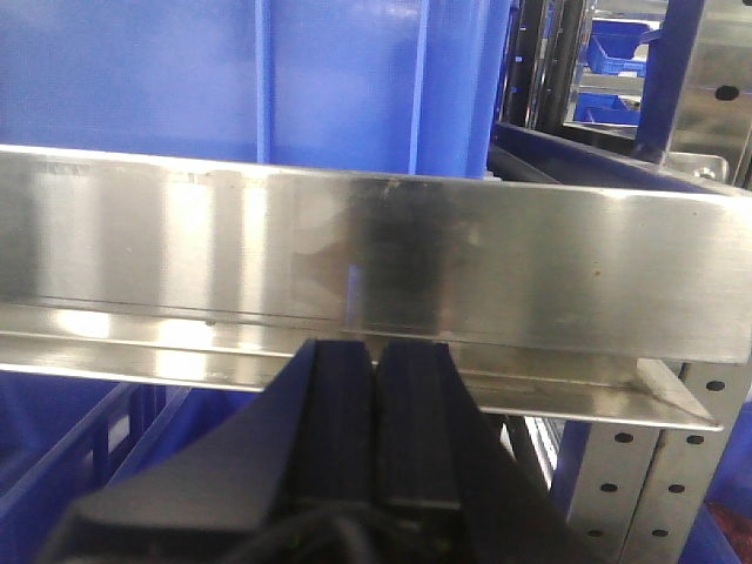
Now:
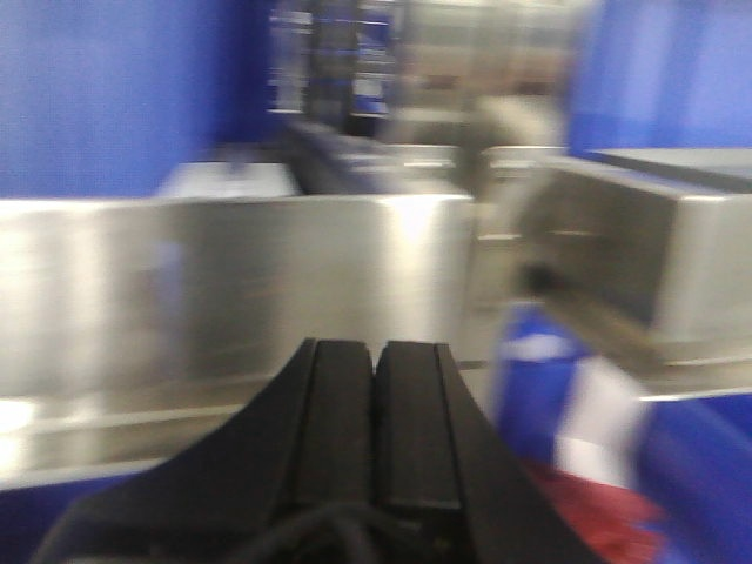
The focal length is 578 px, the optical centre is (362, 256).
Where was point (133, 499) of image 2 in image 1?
on the gripper
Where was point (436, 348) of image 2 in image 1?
on the gripper
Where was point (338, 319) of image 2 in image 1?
[634, 309]
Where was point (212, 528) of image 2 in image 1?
on the gripper
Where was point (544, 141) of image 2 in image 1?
out of view
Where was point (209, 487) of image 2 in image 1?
on the gripper
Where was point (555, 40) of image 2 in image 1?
out of view
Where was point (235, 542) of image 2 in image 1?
on the gripper
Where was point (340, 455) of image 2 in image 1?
on the gripper
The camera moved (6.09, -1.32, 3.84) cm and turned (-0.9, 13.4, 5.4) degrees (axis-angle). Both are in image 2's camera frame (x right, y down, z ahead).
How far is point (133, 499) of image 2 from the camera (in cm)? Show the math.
In image 1: it moves with the camera, so can't triangulate
Depth ≈ 6.3 cm
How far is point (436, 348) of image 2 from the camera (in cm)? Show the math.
In image 1: it moves with the camera, so can't triangulate
Depth ≈ 11.4 cm
